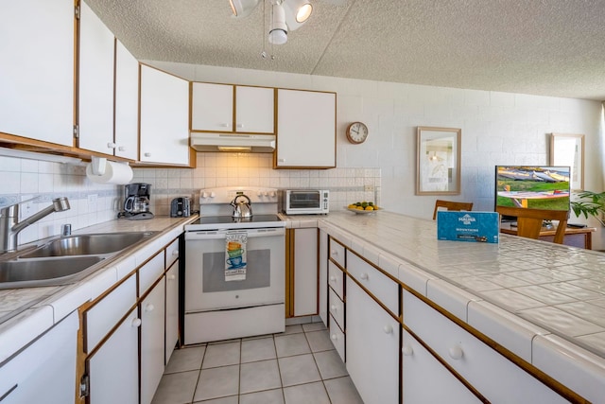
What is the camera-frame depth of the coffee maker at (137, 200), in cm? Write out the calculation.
Edges: (135, 182), (135, 219)
True size parallel to the image plane ≈ 31.7 cm
Size in pixels = 219 − 182 = 37 px
Focal length ≈ 260 px
Depth = focal length × true size ÷ size in pixels = 260 × 31.7 ÷ 37 = 222.8 cm
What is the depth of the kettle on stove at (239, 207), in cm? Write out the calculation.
Edges: (241, 192), (241, 219)
True size parallel to the image plane ≈ 24.2 cm
Size in pixels = 219 − 192 = 27 px
Depth = focal length × true size ÷ size in pixels = 260 × 24.2 ÷ 27 = 233.0 cm
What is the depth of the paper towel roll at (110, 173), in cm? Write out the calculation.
Edges: (85, 171), (133, 173)
True size parallel to the image plane ≈ 29.9 cm
Size in pixels = √((133 − 85)² + (173 − 171)²) = 48 px
Depth = focal length × true size ÷ size in pixels = 260 × 29.9 ÷ 48 = 162.0 cm
